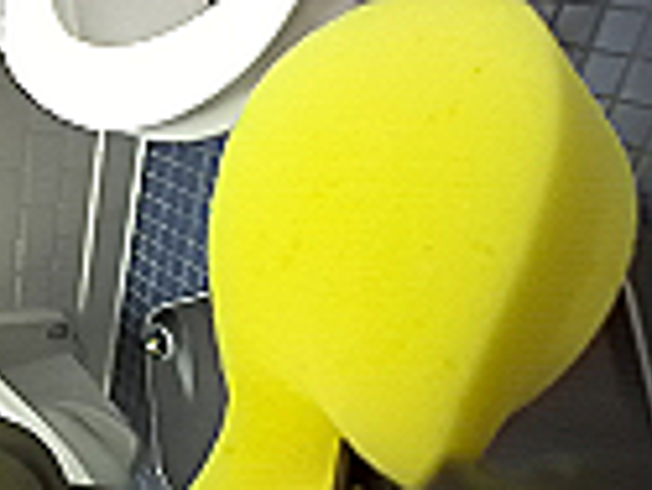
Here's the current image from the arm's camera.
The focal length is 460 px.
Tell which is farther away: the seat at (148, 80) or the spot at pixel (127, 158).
spot at pixel (127, 158)
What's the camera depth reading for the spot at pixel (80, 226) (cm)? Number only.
105.0
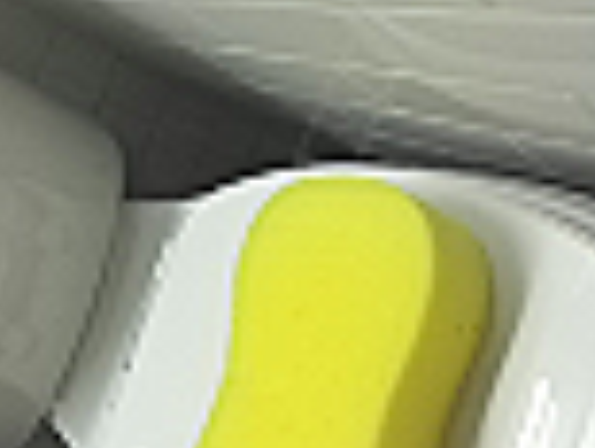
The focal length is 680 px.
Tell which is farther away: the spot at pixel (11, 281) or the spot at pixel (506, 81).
spot at pixel (11, 281)
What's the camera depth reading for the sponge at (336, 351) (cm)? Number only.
31.3
